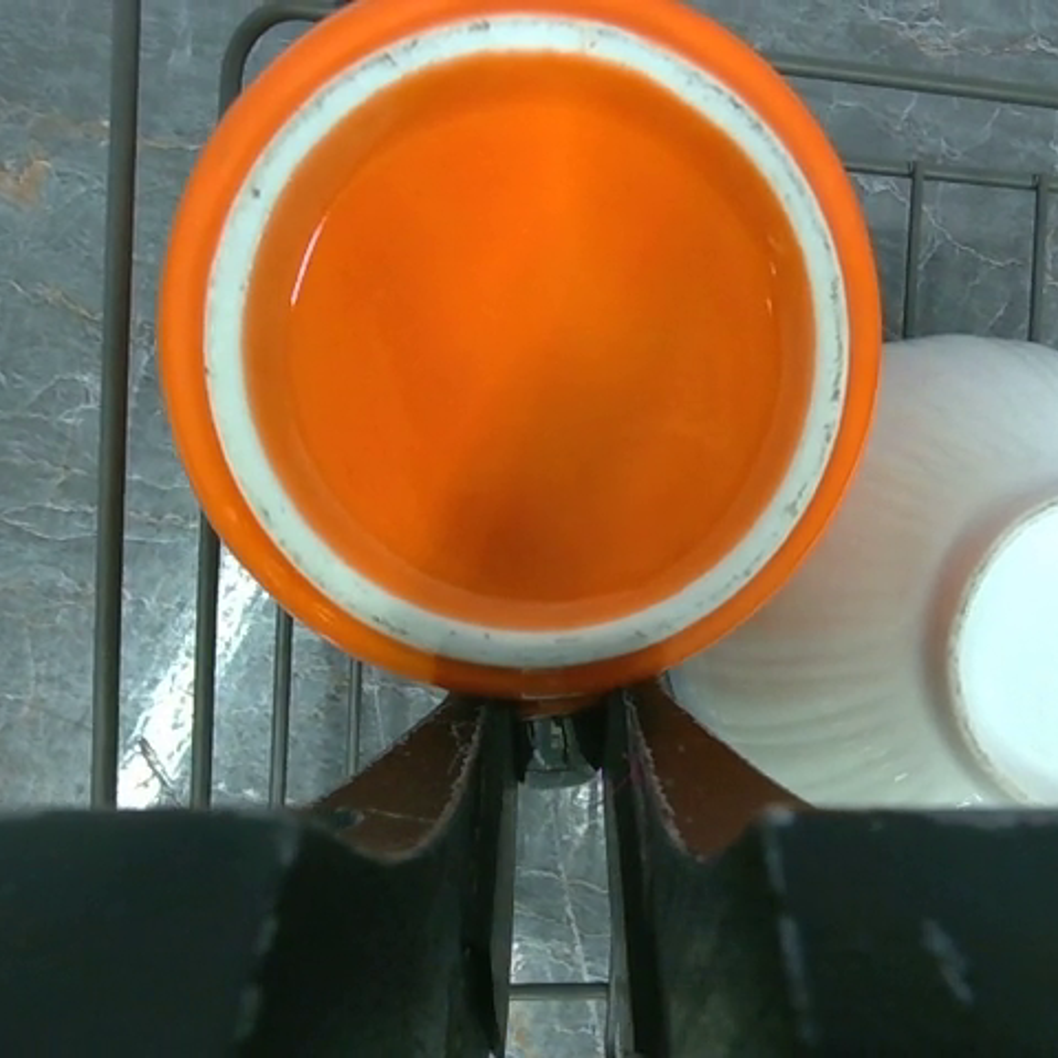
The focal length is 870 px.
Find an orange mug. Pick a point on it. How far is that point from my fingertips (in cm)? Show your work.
Where the fingertips would meet: pixel (562, 651), depth: about 14.9 cm
Orange mug: pixel (521, 318), depth: about 9.9 cm
Ahead = object depth - fingertip depth = 9.9 - 14.9 = -5.0 cm
Right of the fingertips: about -0.4 cm
Down from the fingertips: about -4.5 cm
Distance = sqrt(ahead^2 + right^2 + down^2) = sqrt((-5.0)^2 + (-0.4)^2 + (-4.5)^2) = 6.7 cm
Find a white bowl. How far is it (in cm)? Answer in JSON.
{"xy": [1026, 618], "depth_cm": 12.9}
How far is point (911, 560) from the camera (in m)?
0.135
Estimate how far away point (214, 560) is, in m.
0.203
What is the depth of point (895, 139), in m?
0.218
